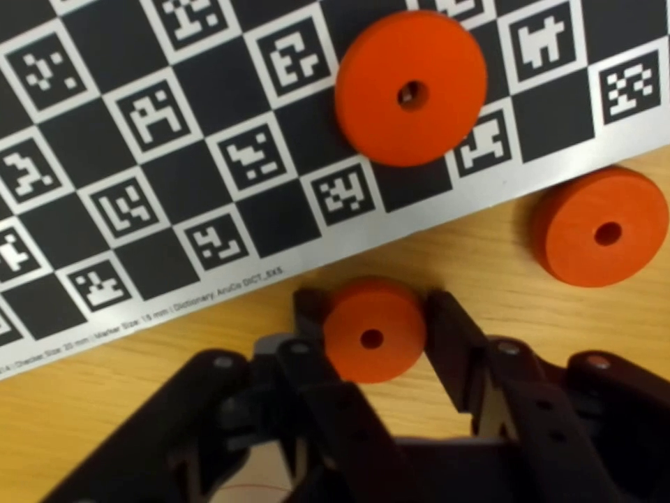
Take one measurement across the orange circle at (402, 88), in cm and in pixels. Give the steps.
Actual size ≈ 3.7 cm
Edge pixels: (336, 88), (486, 88)
Apparent size = 486 - 336 = 150 px
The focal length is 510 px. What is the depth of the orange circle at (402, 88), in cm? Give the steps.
Distance from the camera = focal length · actual size / apparent size = 510 · 3.7 / 150 = 12.6 cm
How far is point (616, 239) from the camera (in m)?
0.152
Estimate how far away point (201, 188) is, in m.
0.147
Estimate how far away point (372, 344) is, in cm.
16.7
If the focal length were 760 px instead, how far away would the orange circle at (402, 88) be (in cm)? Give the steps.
Distance from the camera = focal length · actual size / apparent size = 760 · 3.7 / 150 = 18.7 cm
